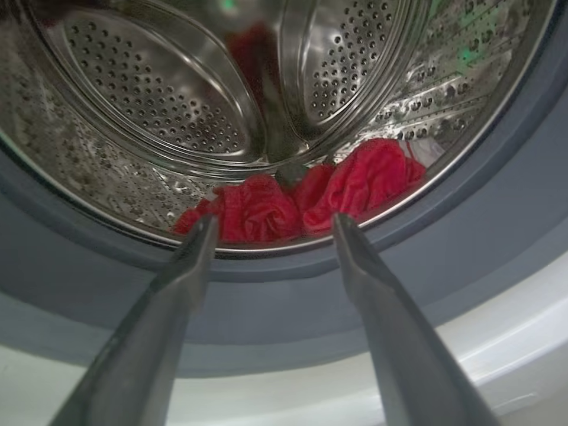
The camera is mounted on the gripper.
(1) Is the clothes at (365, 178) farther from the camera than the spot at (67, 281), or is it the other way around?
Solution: My answer is the clothes at (365, 178).
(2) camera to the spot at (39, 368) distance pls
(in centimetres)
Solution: About 14.3 centimetres from the camera.
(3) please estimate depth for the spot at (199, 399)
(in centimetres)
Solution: It's about 19.6 centimetres away.
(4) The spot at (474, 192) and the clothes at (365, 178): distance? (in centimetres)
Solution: They're about 10.1 centimetres apart.
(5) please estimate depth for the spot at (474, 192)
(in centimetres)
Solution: I'd say 20.1 centimetres.
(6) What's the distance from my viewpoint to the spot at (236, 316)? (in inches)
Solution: Around 7.2 inches.
